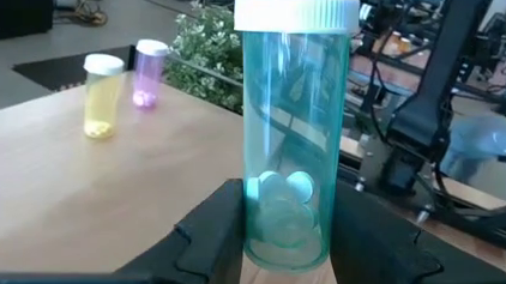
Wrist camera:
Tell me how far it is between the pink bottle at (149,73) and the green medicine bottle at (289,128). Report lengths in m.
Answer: approx. 0.298m
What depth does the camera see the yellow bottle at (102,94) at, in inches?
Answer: approx. 11.5in
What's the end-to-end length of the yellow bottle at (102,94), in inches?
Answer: approx. 2.6in
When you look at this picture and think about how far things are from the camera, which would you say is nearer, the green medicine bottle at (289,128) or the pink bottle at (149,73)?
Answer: the green medicine bottle
